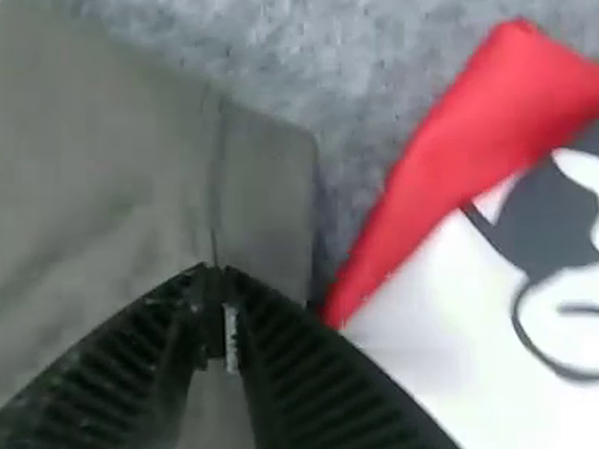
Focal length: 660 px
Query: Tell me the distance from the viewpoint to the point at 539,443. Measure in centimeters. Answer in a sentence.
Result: The point at 539,443 appears at a camera distance of 14.4 centimeters.
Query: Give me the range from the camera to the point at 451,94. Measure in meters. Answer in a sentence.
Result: The distance from the camera to the point at 451,94 is 0.142 meters.
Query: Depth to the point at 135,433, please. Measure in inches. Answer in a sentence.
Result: The point at 135,433 sits 3.6 inches from the camera.
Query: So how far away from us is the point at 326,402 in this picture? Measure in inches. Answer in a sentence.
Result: The point at 326,402 is at a depth of 3.8 inches.
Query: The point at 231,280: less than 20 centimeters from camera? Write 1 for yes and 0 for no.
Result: 1
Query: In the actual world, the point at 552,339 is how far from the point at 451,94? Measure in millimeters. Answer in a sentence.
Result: The straight-line distance between the point at 552,339 and the point at 451,94 is 54 millimeters.
